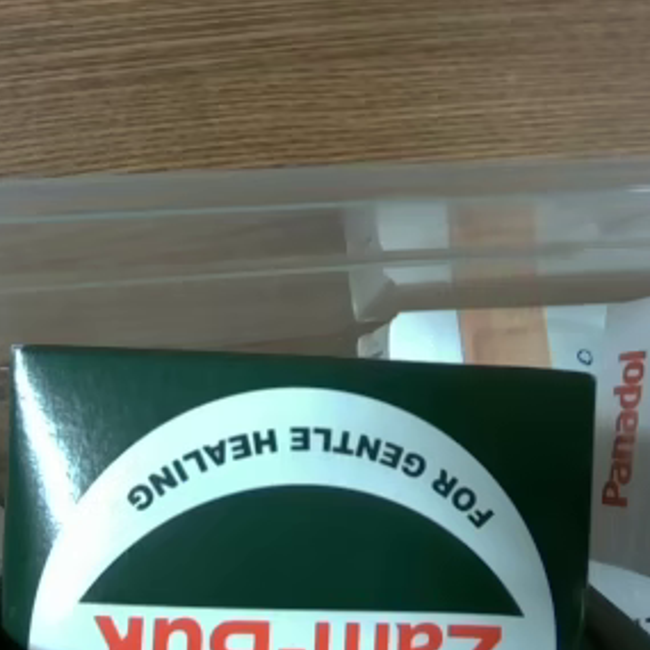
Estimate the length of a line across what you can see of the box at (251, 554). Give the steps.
Actual size ~ 6.1 cm
Opposite edges: (5, 546), (584, 567)
Size in pixels = sqrt((584 - 5)**2 + (567 - 546)**2) = 579 px
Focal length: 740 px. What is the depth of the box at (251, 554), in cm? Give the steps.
Distance = focal length * actual size / size in pixels = 740 * 6.1 / 579 = 7.8 cm
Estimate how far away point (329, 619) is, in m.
0.08
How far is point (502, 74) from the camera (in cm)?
20.7
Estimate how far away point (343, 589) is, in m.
0.08
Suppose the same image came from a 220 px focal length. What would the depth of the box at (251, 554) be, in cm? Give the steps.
Distance = focal length * actual size / size in pixels = 220 * 6.1 / 579 = 2.3 cm
